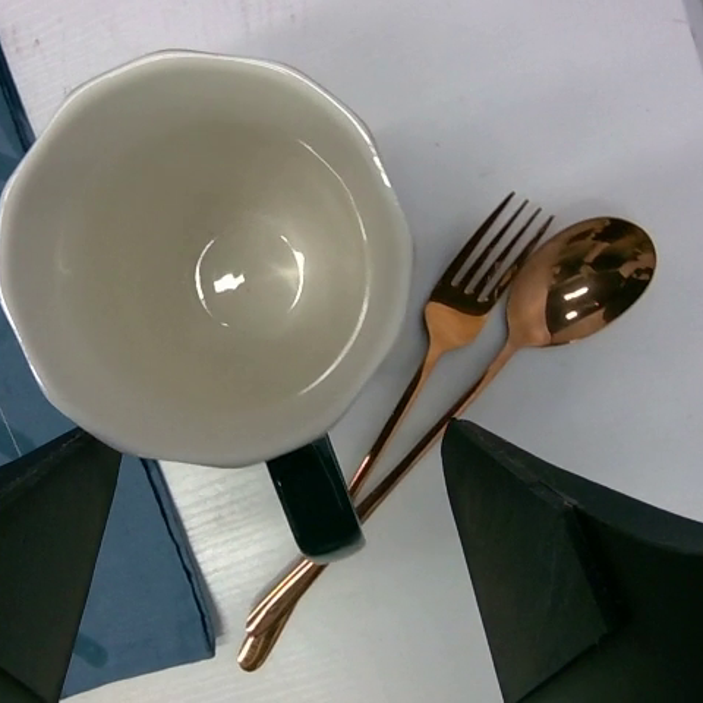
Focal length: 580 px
Q1. In terms of the image's left and right, which way does the fork at <460, 303> go to reach the dark handle at <306, 475>?
A1. left

Q2. From the camera's viewpoint, is the spoon at <593, 270> to the left of the gripper? Return a boolean.
A2. False

Q3. Toward the fork at <460, 303>, does the dark handle at <306, 475> need to move up or down in the image?
A3. up

Q4. For the spoon at <593, 270> to reach the dark handle at <306, 475>, which vertical direction in the image does it need to move?
A4. down

